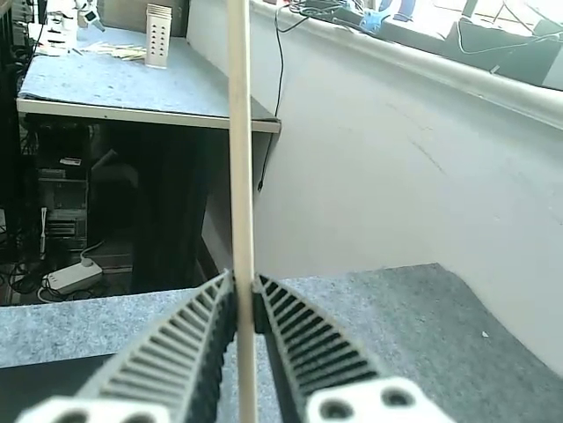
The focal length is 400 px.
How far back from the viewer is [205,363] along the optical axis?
9.2 centimetres

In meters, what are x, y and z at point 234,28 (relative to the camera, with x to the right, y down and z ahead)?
(-0.011, -0.051, 0.113)

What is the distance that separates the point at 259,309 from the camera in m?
0.12

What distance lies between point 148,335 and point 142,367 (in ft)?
0.03

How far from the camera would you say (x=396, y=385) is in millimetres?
77

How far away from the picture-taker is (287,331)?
0.10 meters

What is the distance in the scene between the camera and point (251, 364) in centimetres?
12.8

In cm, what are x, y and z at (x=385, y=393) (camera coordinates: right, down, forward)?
(2.1, 3.4, 7.5)

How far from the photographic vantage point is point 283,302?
0.11 meters

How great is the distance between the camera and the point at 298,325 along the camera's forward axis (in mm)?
100

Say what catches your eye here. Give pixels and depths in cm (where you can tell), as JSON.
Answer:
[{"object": "white wall", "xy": [396, 177]}, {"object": "wooden chopstick", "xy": [239, 132], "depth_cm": 12.0}, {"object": "power strip", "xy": [65, 278]}, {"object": "white perforated holder", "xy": [158, 34]}, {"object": "computer tower", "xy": [53, 202]}]

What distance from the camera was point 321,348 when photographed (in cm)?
9.3

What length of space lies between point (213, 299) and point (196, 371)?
1.10 inches

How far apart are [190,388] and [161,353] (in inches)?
0.49

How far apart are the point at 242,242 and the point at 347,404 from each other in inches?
2.48
